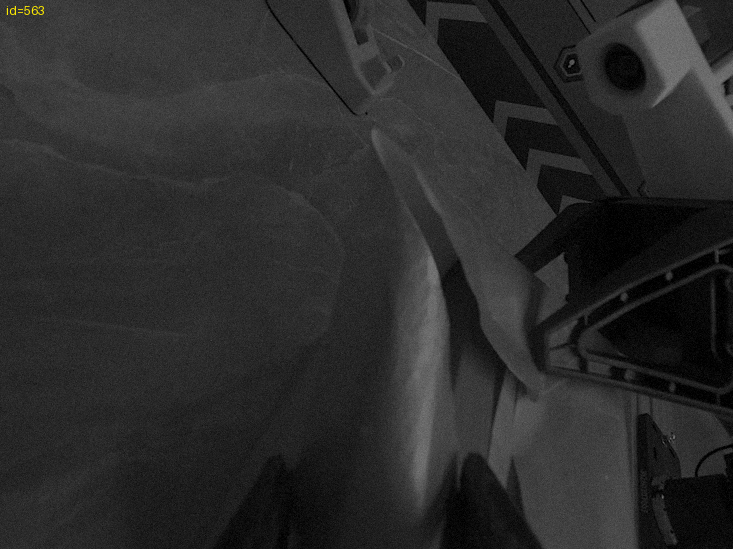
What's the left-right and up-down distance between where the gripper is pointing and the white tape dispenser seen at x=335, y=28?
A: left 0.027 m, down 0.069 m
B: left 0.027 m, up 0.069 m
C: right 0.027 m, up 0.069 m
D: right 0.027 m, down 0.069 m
B
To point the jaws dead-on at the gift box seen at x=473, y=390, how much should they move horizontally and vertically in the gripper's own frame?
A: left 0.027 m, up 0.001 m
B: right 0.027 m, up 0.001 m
B
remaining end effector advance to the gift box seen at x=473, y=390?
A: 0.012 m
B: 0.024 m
B
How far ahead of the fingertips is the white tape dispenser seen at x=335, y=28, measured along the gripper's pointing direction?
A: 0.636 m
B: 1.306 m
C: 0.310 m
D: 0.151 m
C
